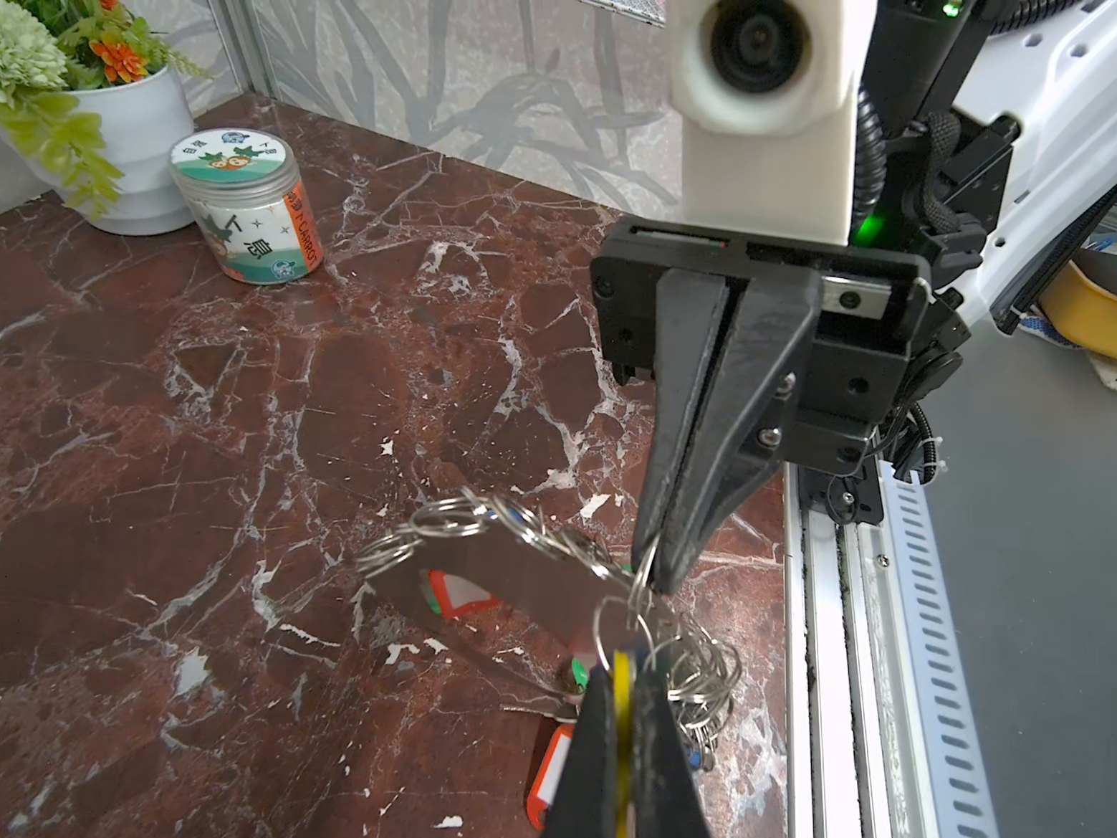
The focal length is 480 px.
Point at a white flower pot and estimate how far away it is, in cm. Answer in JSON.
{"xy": [145, 112], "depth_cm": 37.2}
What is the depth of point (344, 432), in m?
0.358
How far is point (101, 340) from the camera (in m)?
0.362
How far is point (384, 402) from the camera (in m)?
0.381
